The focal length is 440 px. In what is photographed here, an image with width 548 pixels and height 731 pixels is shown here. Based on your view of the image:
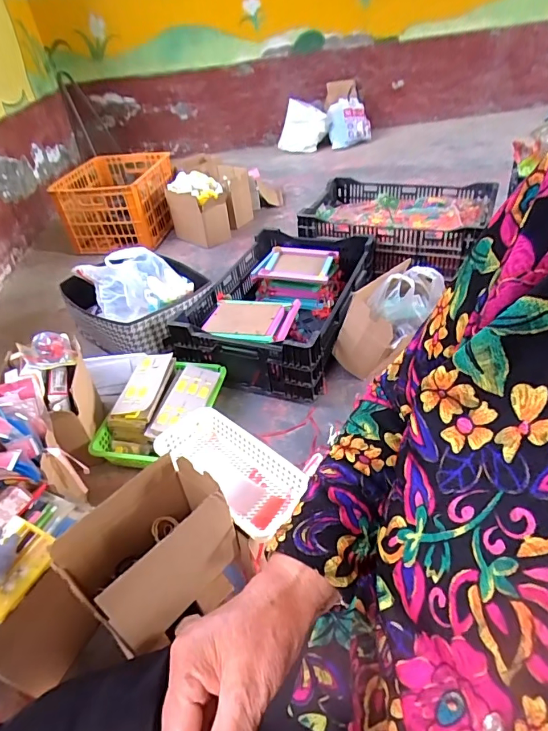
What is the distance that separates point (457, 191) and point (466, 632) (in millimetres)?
1681

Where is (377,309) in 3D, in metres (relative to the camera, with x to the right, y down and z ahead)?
(0.241, -0.129, 1.026)

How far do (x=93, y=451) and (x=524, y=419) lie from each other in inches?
37.54

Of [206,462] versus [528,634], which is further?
[206,462]

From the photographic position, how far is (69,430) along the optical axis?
0.96 m

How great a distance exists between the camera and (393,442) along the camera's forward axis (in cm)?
36.0

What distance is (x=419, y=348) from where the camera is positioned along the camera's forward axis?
1.056 ft

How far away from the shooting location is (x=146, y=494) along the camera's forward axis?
0.64m

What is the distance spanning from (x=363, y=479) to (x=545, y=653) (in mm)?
171

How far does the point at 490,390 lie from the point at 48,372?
95.8 cm

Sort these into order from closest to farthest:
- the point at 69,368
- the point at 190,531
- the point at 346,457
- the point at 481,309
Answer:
the point at 481,309 → the point at 346,457 → the point at 190,531 → the point at 69,368

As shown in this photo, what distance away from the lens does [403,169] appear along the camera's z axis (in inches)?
99.71

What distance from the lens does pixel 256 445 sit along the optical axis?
2.485ft

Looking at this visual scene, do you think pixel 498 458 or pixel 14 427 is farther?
pixel 14 427

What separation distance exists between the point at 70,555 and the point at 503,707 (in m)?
0.54

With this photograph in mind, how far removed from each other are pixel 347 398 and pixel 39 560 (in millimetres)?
751

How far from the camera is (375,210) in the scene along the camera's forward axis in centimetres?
160.3

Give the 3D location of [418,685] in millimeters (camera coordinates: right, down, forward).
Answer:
(72, 159, 219)

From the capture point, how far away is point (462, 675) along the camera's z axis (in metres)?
0.20

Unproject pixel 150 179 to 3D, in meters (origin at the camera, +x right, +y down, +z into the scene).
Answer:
(-0.620, -0.930, 2.203)

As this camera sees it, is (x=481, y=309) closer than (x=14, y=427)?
Yes

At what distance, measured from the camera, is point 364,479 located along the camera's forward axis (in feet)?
1.10

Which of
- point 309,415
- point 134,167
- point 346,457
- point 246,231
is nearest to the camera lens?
point 346,457
